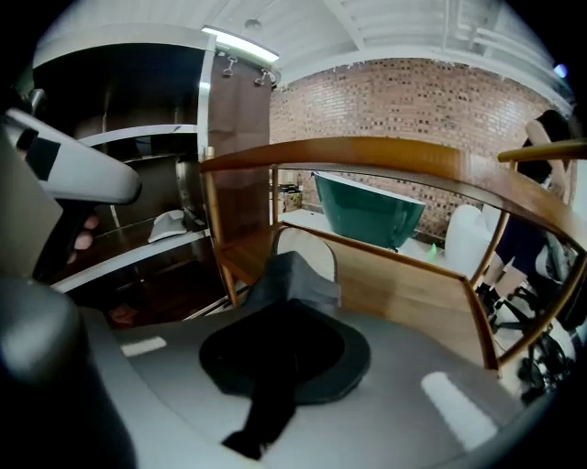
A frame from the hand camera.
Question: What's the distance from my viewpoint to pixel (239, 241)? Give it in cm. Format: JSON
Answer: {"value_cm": 40}

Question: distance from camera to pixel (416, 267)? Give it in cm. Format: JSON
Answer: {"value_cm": 29}

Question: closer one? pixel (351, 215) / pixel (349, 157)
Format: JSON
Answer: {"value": "pixel (349, 157)"}

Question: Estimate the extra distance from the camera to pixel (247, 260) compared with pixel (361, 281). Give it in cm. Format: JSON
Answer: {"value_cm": 6}

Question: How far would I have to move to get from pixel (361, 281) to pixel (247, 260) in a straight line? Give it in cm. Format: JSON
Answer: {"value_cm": 28}

